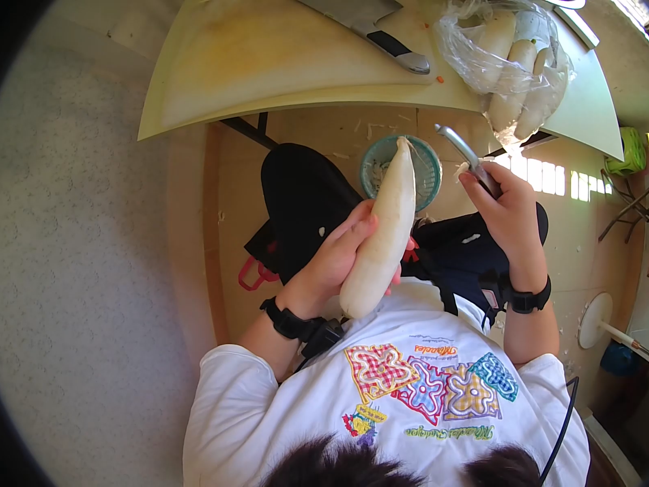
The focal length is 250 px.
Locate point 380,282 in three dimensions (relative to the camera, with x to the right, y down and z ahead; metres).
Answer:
(0.062, 0.044, 0.270)

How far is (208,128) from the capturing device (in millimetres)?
981

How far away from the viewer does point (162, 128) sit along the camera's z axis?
0.33 meters

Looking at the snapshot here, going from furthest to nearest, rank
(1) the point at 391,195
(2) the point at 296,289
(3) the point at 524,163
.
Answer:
(3) the point at 524,163 → (2) the point at 296,289 → (1) the point at 391,195

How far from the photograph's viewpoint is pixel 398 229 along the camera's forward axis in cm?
25.7

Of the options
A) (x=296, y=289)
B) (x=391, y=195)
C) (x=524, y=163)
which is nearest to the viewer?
(x=391, y=195)

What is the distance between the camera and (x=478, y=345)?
0.26 meters

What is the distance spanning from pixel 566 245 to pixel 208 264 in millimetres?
1877

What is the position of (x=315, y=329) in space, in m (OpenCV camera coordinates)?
(-0.013, 0.116, 0.323)

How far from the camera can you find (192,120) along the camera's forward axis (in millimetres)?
322

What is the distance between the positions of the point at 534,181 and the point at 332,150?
99.8cm

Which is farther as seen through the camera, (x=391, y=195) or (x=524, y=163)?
(x=524, y=163)

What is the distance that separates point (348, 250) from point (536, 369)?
0.32 m

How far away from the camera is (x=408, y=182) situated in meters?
0.26

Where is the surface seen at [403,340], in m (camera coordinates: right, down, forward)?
(0.095, 0.120, 0.277)

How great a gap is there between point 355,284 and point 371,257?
0.123ft

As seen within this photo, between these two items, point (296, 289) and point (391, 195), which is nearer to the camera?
point (391, 195)

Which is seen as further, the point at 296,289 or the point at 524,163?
the point at 524,163

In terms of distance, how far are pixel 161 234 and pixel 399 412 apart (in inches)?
36.21

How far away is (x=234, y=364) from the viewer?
26.0 cm

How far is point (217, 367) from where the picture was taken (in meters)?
0.25

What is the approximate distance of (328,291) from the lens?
1.015ft

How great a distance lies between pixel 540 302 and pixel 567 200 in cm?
124.3
